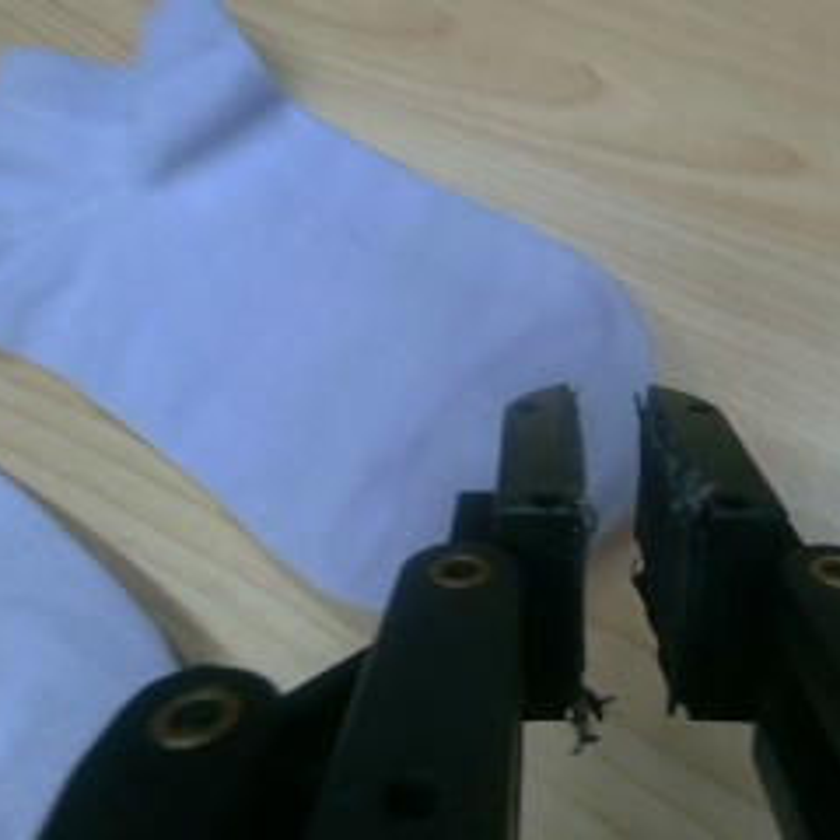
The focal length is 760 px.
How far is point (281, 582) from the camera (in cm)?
15.0
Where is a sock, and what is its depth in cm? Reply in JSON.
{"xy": [292, 306], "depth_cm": 16.7}
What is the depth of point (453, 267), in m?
0.168
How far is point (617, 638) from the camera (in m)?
0.143
